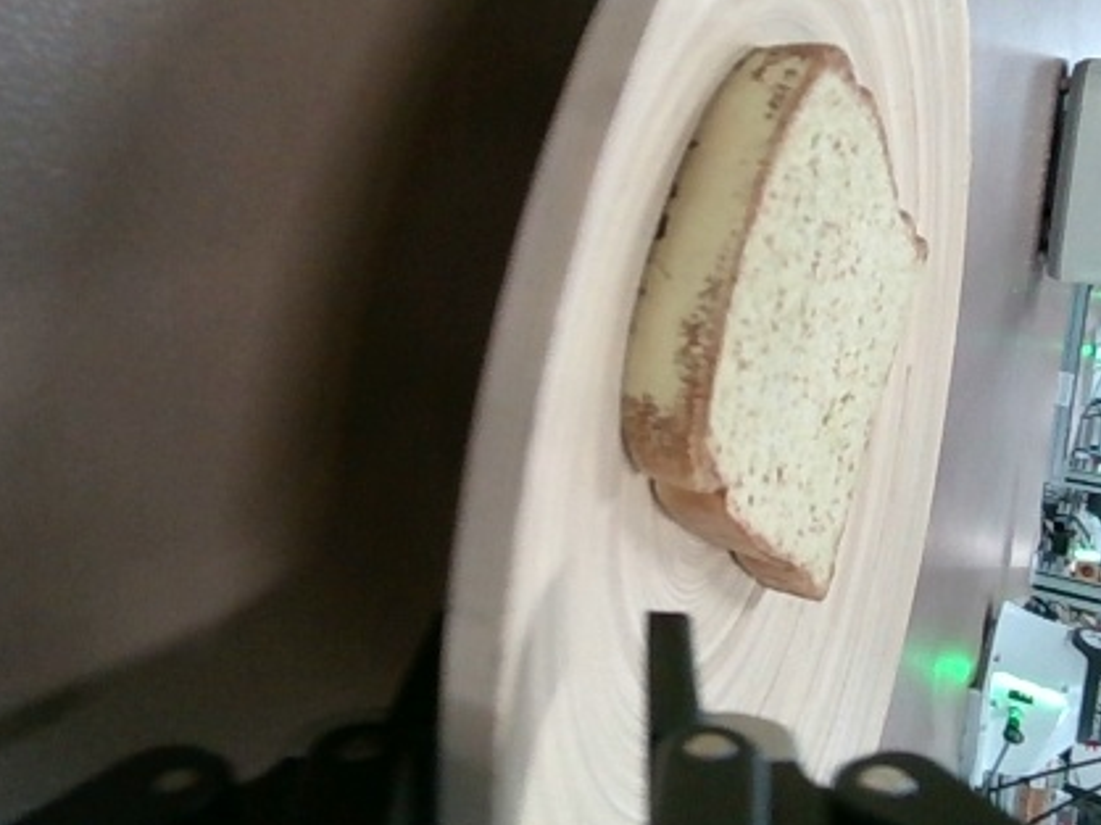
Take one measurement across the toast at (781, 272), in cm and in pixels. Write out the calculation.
Actual size ≈ 11.3 cm
Endpoints: (704, 540), (844, 59)
Size in pixels = √((844 − 704)² + (540 − 59)²) = 501 px
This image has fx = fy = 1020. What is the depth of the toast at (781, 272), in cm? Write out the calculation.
Depth = focal length × actual size ÷ size in pixels = 1020 × 11.3 ÷ 501 = 23.0 cm
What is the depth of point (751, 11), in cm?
21.1
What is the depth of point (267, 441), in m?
0.146
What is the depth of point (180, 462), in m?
0.133
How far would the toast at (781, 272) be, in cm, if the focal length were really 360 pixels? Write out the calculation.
Depth = focal length × actual size ÷ size in pixels = 360 × 11.3 ÷ 501 = 8.1 cm
